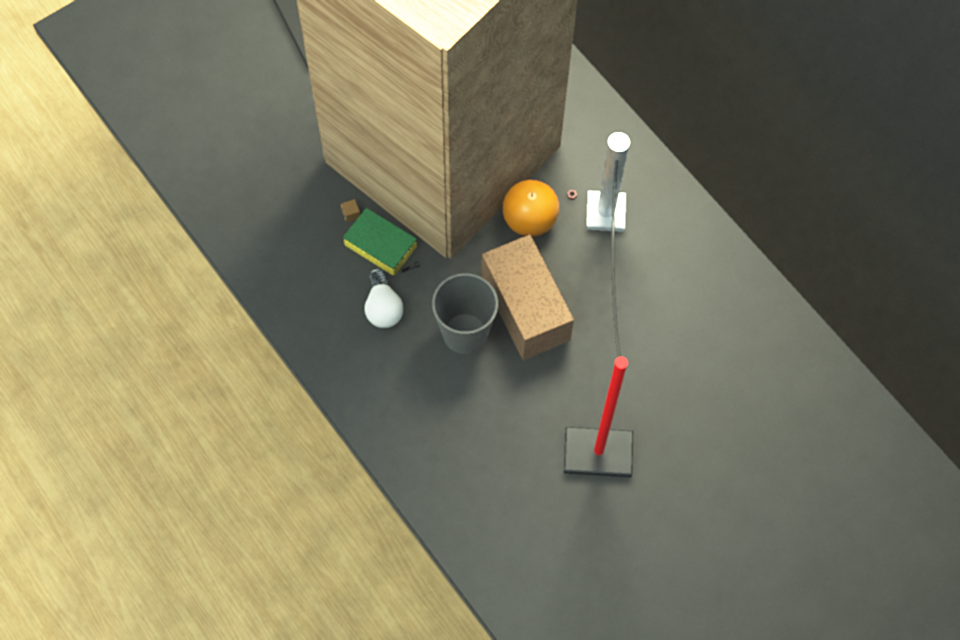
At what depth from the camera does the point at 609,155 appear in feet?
7.000

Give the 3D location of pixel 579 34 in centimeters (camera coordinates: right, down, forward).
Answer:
(19.0, -54.5, 292.9)

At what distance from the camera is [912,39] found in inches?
80.41

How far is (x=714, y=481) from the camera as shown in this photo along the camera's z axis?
215.2cm

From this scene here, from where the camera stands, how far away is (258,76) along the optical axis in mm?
2405

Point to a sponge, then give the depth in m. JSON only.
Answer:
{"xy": [380, 241], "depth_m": 2.264}

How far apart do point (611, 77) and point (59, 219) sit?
3.704 feet

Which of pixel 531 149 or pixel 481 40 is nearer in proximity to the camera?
pixel 481 40

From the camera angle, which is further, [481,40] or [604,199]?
[604,199]

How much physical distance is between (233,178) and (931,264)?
3.512ft

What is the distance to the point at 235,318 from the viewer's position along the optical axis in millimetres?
2979

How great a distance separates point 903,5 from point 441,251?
2.417ft

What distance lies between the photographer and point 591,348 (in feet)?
7.316

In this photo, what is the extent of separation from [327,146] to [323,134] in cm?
3.1

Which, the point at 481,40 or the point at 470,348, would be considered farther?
the point at 470,348

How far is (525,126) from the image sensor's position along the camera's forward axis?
7.105 ft

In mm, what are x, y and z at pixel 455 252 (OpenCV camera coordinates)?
(-36, -100, 2280)

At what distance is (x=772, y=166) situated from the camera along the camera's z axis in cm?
258.1

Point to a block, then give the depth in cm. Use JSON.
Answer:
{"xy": [350, 210], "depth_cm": 229.0}
